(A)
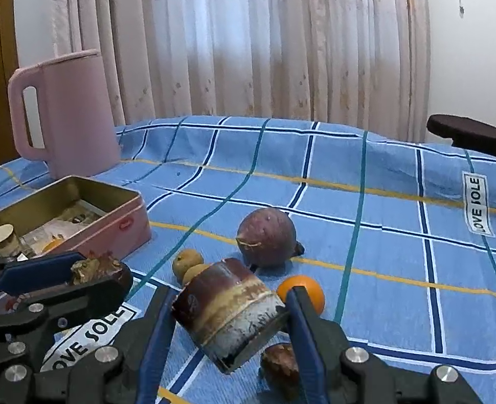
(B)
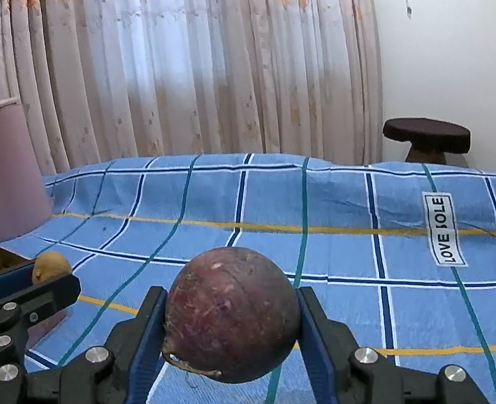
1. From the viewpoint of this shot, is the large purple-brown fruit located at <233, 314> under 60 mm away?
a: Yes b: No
b
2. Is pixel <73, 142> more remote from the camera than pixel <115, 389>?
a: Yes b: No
a
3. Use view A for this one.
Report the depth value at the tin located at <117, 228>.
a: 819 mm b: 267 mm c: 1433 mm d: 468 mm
b
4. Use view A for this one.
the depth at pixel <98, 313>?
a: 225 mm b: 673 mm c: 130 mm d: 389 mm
c
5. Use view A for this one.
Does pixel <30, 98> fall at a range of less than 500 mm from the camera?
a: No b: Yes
a
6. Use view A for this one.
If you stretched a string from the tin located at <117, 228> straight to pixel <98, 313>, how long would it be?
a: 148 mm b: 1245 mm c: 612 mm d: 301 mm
a
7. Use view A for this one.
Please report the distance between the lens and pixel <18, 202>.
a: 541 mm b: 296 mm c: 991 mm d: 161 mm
b
